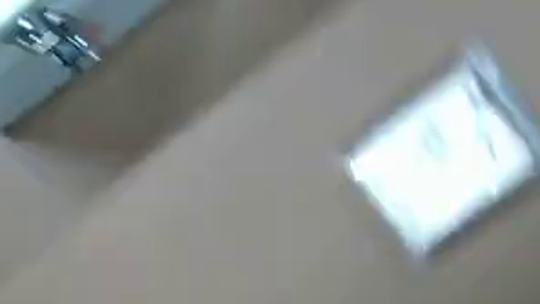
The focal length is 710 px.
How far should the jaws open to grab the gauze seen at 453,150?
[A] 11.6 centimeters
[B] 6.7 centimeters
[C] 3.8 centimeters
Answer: [A]
